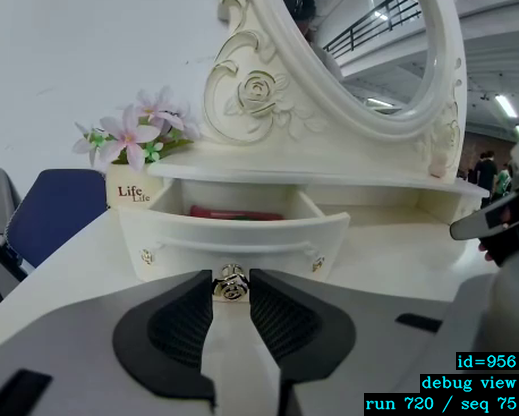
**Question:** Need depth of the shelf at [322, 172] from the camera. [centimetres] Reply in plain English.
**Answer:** Close to 17 centimetres.

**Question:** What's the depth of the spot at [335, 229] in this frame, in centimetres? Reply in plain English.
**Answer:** 13 centimetres from the camera.

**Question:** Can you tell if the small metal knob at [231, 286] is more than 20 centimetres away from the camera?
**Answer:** nope

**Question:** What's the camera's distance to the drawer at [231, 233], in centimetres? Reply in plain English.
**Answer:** Its depth is about 11 centimetres.

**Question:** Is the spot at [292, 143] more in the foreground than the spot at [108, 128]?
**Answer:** nope

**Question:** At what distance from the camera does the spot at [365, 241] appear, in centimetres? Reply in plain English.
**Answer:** That's 24 centimetres.

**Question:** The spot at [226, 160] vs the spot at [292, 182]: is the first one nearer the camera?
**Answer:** nope

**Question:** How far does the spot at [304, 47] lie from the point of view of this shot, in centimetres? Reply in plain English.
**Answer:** Somewhere near 20 centimetres.

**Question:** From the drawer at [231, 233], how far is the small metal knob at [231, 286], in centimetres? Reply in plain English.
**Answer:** Roughly 3 centimetres in a straight line.

